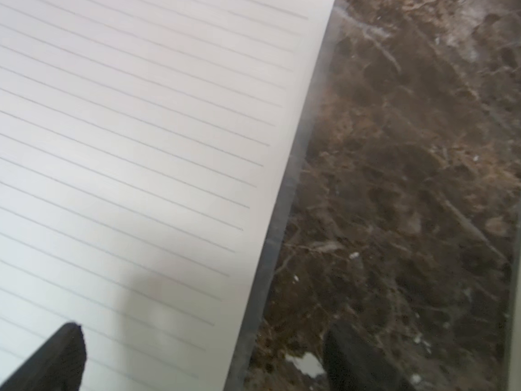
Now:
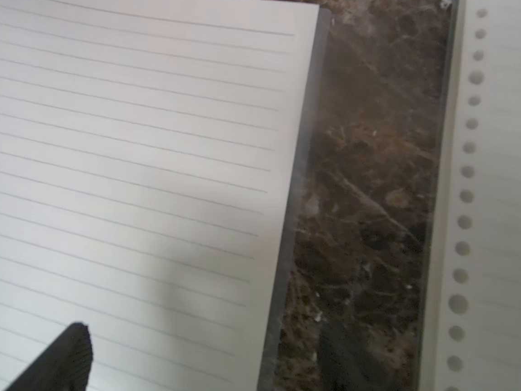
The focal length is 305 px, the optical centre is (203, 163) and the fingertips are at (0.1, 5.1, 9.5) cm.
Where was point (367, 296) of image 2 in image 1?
[466, 321]
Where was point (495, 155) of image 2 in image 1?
out of view
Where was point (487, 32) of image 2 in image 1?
out of view
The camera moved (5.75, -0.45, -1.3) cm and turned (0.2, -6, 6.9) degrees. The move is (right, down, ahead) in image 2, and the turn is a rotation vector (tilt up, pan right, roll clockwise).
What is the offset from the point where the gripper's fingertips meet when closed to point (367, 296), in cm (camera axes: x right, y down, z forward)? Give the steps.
In image 1: (466, 321)
Lens distortion: small
With the camera's turn undone = (466, 321) rotated by (-0.2, 6, -6.9) degrees = (548, 301)
Shift in x = 548 - 367 = 181 px
Pixels from centre = 548 - 203 = 345 px
Depth = (focal length * move right - pixels from centre * move ahead) / shift = (305 * 5.75 - 345 * (-1.3)) / 181 = (1753.75 - (-448.5)) / 181 = 2202.25 / 181 = 12.2 cm
Right of the camera ≈ 6.6 cm
Down from the camera ≈ 4.9 cm
Offset = (right, down, depth) - fingertips = (6.6, 4.9, 12.2) - (0.1, 5.1, 9.5) = (6.5, -0.2, 2.7) cm
Would the fingertips close on that exact spot? no
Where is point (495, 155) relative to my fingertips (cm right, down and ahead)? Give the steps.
In image 1: out of view, so can't triangulate
Estimated depth ≈ 12.2 cm
Right of the camera = (x - centre x) * depth / focal length = (495 - 203) * 12.2 / 305 = 11.7 cm
Down from the camera = (y - centre y) * depth / focal length = (155 - 163) * 12.2 / 305 = -0.3 cm
Offset = (right, down, depth) - fingertips = (11.7, -0.3, 12.2) - (0.1, 5.1, 9.5) = (11.6, -5.4, 2.7) cm
Would the fingertips close on that exact spot? no
